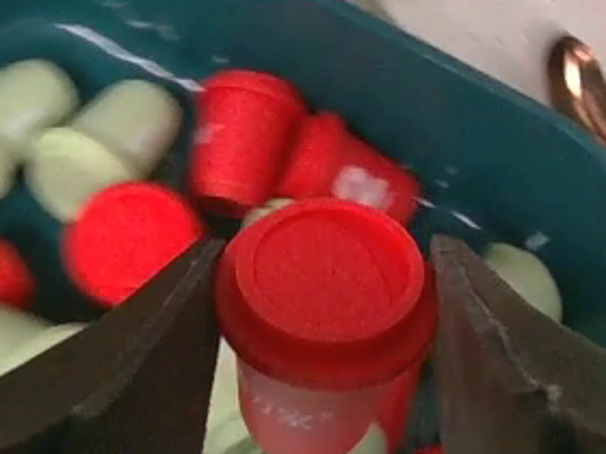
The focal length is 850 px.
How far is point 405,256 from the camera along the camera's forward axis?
138 millimetres

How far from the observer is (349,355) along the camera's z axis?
0.427ft

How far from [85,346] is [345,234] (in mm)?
54

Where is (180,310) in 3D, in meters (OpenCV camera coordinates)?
(-0.017, 0.011, 0.120)

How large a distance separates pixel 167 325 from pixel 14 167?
160mm

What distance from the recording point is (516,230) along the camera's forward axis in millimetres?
295

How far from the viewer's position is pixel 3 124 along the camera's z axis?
250 millimetres

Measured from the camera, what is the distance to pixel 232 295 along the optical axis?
0.136 meters

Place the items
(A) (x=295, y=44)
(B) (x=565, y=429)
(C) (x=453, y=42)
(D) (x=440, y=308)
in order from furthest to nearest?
(C) (x=453, y=42) > (A) (x=295, y=44) > (D) (x=440, y=308) > (B) (x=565, y=429)

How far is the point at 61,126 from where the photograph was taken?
25.8 cm

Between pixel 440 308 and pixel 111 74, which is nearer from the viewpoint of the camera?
pixel 440 308

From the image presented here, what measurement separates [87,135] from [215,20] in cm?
5.6

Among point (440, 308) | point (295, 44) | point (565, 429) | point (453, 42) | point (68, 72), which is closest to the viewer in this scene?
point (565, 429)

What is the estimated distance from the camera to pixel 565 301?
0.287 metres

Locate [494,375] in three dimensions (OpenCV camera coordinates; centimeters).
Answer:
(2.1, 1.6, 9.2)

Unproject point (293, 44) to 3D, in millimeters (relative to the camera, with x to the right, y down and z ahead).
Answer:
(-3, -58, 268)

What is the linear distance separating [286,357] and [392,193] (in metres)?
0.154

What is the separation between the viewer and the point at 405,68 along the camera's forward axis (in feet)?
0.853

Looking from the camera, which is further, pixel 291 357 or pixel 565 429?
pixel 291 357

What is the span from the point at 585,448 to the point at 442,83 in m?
0.209

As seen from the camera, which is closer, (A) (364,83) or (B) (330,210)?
(B) (330,210)

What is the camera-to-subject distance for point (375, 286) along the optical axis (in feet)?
0.445
